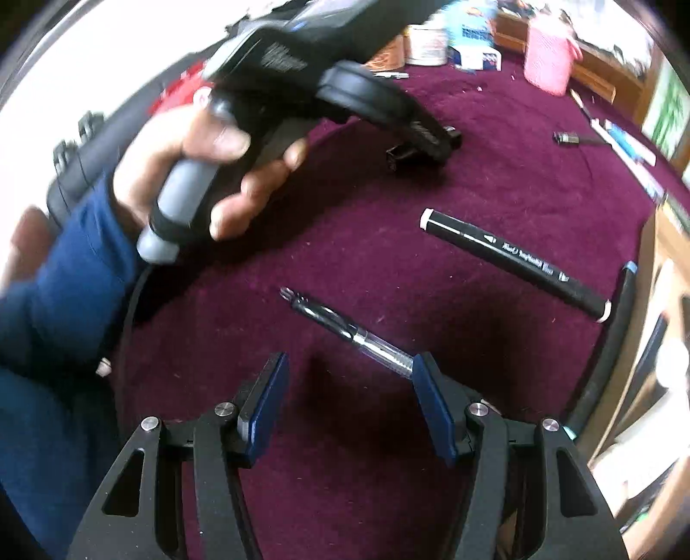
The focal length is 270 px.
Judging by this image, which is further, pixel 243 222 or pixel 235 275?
pixel 235 275

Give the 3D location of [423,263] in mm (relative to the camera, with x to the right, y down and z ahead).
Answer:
(47, -17, 158)

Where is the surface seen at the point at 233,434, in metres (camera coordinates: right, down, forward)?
(-0.035, 0.045, 0.068)

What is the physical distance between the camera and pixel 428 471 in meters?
0.109

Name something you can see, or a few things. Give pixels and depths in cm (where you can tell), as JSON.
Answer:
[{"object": "long black tube", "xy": [612, 344]}, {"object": "black grip", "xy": [345, 331], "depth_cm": 14.5}, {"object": "blue sleeve", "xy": [64, 280]}]

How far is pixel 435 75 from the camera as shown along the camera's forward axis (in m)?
0.273

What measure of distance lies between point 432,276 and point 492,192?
0.304ft

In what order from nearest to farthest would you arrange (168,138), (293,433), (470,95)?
(168,138)
(293,433)
(470,95)

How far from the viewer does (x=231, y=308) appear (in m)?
0.170

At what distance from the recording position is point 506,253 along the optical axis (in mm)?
137

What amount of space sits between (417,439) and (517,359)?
71mm

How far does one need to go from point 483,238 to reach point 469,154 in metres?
0.102

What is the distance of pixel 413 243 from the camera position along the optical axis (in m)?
0.165

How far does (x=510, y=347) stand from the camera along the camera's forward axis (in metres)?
0.127

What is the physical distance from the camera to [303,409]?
0.135 meters

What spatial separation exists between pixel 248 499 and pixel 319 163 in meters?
0.261

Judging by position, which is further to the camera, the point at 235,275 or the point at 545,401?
the point at 235,275

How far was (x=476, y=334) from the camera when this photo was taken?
13.5 centimetres
